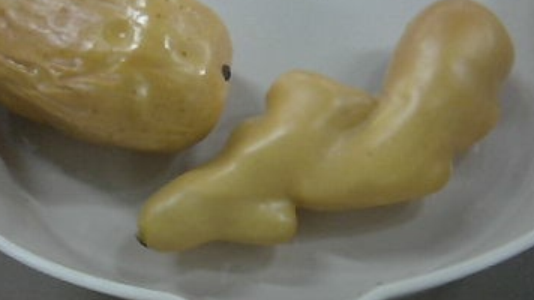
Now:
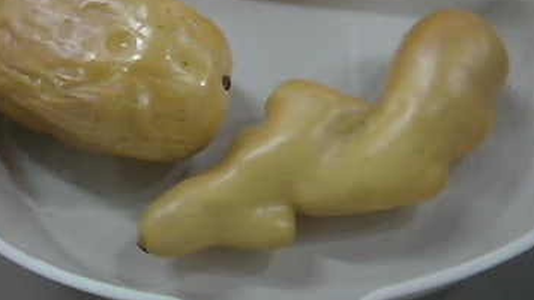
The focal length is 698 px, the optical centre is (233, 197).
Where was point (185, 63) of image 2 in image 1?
[184, 53]
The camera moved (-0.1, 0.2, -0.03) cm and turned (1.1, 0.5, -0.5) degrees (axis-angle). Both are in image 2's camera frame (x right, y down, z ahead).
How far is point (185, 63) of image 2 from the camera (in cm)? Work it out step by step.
Match in image 1: (184, 53)
Lens distortion: small
With the camera's turn undone = (184, 53) rotated by (-1.1, -0.5, 0.5) degrees = (179, 66)
Parallax in x = 179 - 185 = -6 px, too small to triangulate
Depth by eye: about 21.5 cm
